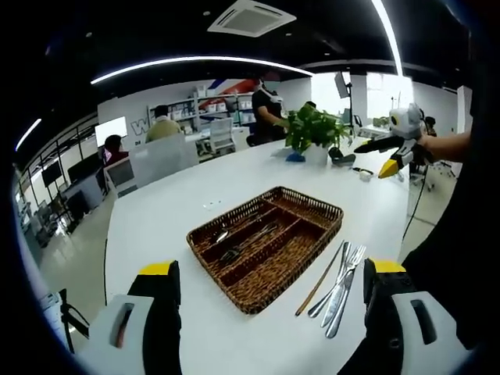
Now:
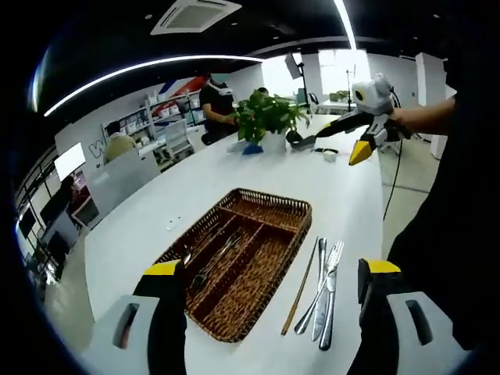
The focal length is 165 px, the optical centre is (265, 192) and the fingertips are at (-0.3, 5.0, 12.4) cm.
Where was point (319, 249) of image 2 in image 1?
[343, 250]
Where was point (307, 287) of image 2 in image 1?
[327, 279]
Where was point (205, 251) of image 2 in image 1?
[240, 232]
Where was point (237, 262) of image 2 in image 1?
[270, 245]
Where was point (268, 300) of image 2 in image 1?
[291, 282]
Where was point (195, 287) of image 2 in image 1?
[226, 259]
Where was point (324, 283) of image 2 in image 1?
[342, 278]
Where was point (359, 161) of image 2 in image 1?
[386, 176]
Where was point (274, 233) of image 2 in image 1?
[308, 228]
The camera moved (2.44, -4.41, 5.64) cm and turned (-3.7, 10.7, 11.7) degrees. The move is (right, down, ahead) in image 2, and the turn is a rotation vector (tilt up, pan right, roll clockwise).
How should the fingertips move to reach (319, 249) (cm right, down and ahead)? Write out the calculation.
Same point in image 1: (343, 250)
Lens distortion: large, but it has little effect on this depth
With the camera's turn undone = (343, 250) rotated by (3.7, -10.7, -11.7) degrees = (315, 222)
Disparity in y = 222 - 249 = -27 px
Pixels from centre = 222 - 192 = 30 px
Depth = (focal length * move down - pixels from centre * move ahead) / disparity = (165 * (-4.41) - 30 * 5.64) / (-27) = (-727.65 - 169.2) / (-27) = -896.85 / (-27) = 33.2 cm
Right of the camera ≈ 11.7 cm
Down from the camera ≈ 12.5 cm
Offset = (right, down, depth) - fingertips = (11.7, 12.5, 33.2) - (-0.3, 5.0, 12.4) = (12.0, 7.5, 20.8) cm
Between the fingers? no
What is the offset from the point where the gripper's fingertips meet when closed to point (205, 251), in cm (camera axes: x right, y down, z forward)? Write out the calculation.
Same point in image 1: (240, 232)
Lens distortion: too large to triangulate
Depth by eye ≈ 33.7 cm
Right of the camera ≈ -13.6 cm
Down from the camera ≈ 13.5 cm
Offset = (right, down, depth) - fingertips = (-13.6, 13.5, 33.7) - (-0.3, 5.0, 12.4) = (-13.3, 8.5, 21.3) cm
Between the fingers? no
